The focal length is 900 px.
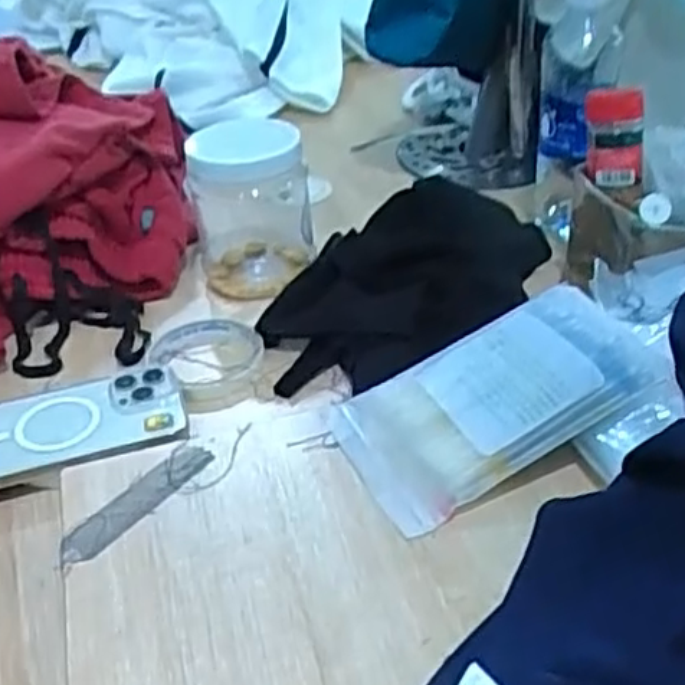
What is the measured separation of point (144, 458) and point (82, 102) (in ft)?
1.23

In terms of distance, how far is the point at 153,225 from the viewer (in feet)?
2.49

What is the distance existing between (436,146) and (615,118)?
0.33 metres

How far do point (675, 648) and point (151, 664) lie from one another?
0.23 m

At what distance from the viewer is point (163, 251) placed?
763mm

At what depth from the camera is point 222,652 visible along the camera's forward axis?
422mm

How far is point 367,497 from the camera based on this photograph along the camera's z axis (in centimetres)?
49.9

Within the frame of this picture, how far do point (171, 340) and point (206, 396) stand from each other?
0.258 ft

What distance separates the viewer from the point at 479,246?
27.75 inches

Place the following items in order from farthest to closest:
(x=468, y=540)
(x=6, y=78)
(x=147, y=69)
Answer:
(x=147, y=69)
(x=6, y=78)
(x=468, y=540)

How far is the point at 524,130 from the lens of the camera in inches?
35.04

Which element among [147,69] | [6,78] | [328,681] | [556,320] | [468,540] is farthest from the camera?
[147,69]

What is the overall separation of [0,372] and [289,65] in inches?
22.78

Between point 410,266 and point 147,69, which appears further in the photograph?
point 147,69

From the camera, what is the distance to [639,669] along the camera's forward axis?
0.36 meters

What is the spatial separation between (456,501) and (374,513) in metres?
0.05

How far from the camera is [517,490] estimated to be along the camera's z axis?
48.6cm

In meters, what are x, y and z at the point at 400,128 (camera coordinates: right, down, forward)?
(0.066, -0.242, 1.022)

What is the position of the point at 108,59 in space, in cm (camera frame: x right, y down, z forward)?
(-30.1, -36.4, 117.6)

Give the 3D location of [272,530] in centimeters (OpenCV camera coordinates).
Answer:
(-3.7, 10.0, 47.9)

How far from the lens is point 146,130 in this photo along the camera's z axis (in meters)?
0.78

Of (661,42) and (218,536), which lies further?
(661,42)

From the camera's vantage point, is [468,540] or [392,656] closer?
[392,656]
